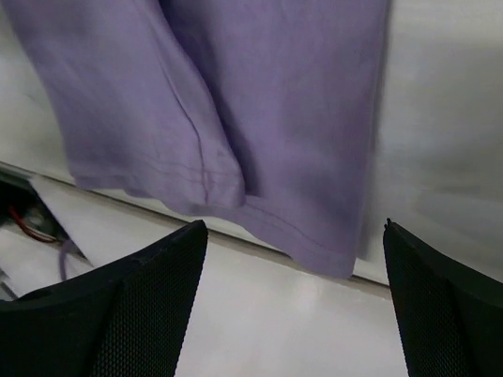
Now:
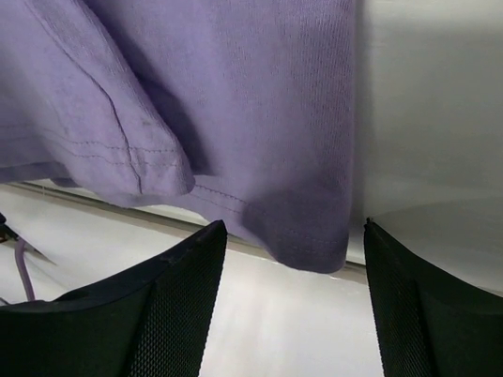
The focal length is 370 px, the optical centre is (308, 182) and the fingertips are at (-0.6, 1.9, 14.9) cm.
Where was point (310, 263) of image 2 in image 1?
[324, 271]
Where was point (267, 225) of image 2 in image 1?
[296, 238]
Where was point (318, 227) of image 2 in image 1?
[336, 240]
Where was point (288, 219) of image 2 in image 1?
[311, 233]
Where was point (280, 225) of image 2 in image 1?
[305, 238]
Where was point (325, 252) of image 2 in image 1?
[339, 262]
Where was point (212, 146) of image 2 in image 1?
[263, 175]
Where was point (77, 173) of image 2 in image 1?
[156, 184]
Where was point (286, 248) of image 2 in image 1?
[308, 258]
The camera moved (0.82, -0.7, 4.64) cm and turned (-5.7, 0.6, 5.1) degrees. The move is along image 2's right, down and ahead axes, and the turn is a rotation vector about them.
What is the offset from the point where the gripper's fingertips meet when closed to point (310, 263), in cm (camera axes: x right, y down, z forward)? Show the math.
In image 1: (324, 271)
Lens distortion: small
With the camera's turn undone = (324, 271) rotated by (5.7, -0.6, -5.1) degrees = (326, 231)
Parallax in y = 231 - 263 = -32 px
Pixels from centre = 231 - 182 = 49 px
Depth = (focal length * move down - pixels from centre * move ahead) / parallax = (370 * (-0.7) - 49 * 4.64) / (-32) = (-259 - 227.36) / (-32) = -486.36 / (-32) = 15.2 cm
Right of the camera = (x - centre x) * depth / focal length = (310 - 308) * 15.2 / 370 = 0.1 cm
Down from the camera = (y - centre y) * depth / focal length = (263 - 182) * 15.2 / 370 = 3.3 cm
Offset = (right, down, depth) - fingertips = (0.1, 3.3, 15.2) - (-0.6, 1.9, 14.9) = (0.7, 1.4, 0.3) cm
Between the fingers? maybe
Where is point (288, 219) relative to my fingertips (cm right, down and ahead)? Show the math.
In image 1: (311, 233)
Lens distortion: small
With the camera's turn undone = (311, 233) rotated by (5.7, -0.6, -5.1) degrees = (310, 196)
Parallax in y = 196 - 219 = -23 px
Pixels from centre = 196 - 182 = 14 px
Depth = (focal length * move down - pixels from centre * move ahead) / parallax = (370 * (-0.7) - 14 * 4.64) / (-23) = (-259 - 64.96) / (-23) = -323.96 / (-23) = 14.1 cm
Right of the camera = (x - centre x) * depth / focal length = (288 - 308) * 14.1 / 370 = -0.8 cm
Down from the camera = (y - centre y) * depth / focal length = (219 - 182) * 14.1 / 370 = 1.4 cm
Offset = (right, down, depth) - fingertips = (-0.8, 1.4, 14.1) - (-0.6, 1.9, 14.9) = (-0.2, -0.5, -0.8) cm
Between the fingers? yes
